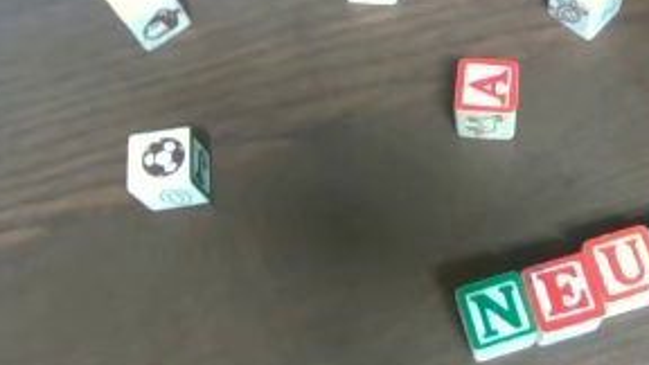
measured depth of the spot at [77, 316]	380mm.
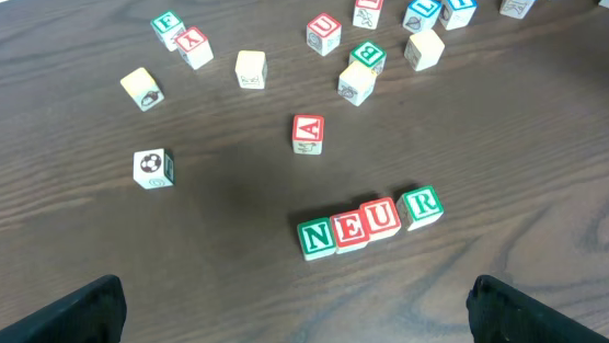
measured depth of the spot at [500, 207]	356mm.
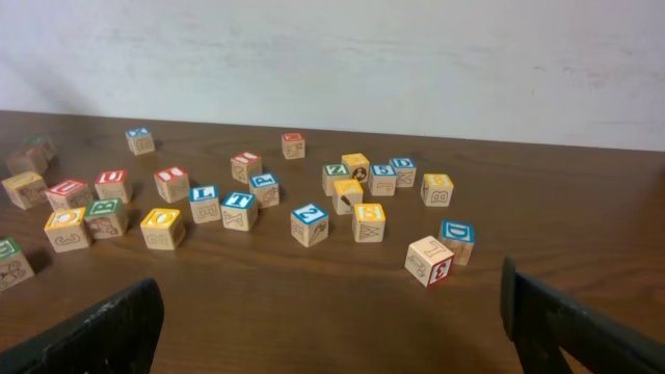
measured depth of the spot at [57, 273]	312mm.
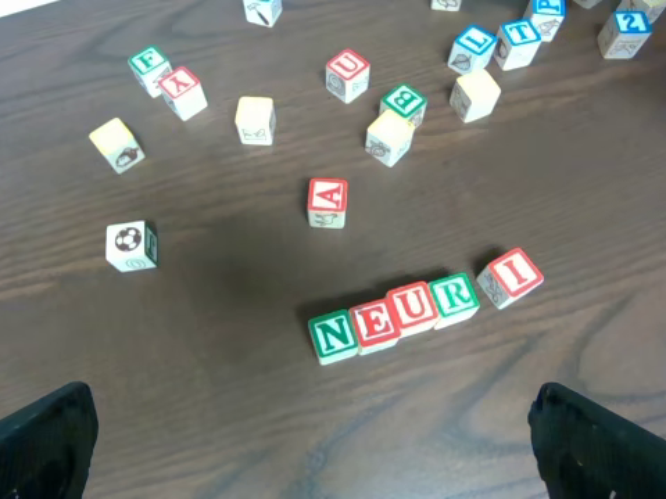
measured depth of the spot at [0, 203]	387mm.
